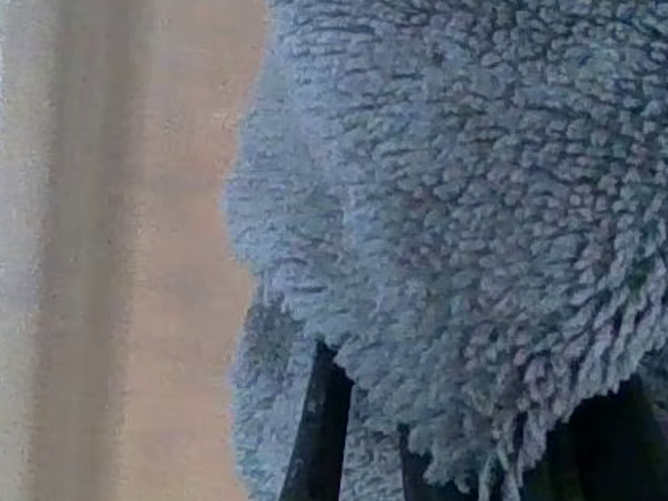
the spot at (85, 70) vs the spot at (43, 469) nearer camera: The spot at (85, 70)
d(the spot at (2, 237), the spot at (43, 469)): 11.5 centimeters
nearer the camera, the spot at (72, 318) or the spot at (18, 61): The spot at (18, 61)
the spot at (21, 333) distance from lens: 41.3 centimeters
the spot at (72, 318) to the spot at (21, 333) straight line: 2.7 centimeters
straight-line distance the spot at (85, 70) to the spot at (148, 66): 2.4 centimeters
